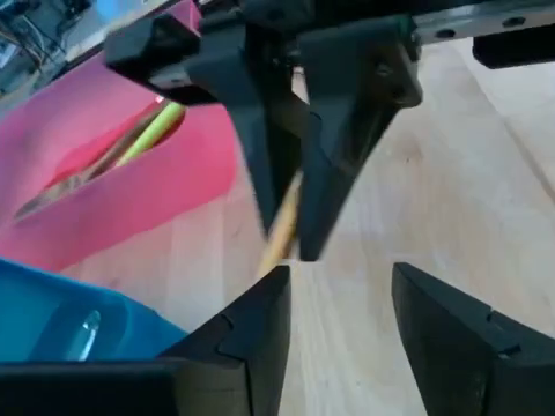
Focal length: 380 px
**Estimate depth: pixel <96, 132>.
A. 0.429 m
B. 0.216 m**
A.

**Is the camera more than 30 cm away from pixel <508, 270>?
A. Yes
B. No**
B.

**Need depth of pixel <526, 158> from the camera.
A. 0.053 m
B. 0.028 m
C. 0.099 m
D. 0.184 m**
D.

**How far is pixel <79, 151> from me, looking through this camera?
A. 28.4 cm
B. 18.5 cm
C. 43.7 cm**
C.

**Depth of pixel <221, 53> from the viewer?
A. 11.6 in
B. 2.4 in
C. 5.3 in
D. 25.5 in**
C.

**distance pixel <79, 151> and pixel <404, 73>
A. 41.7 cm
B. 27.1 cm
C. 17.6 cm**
A.

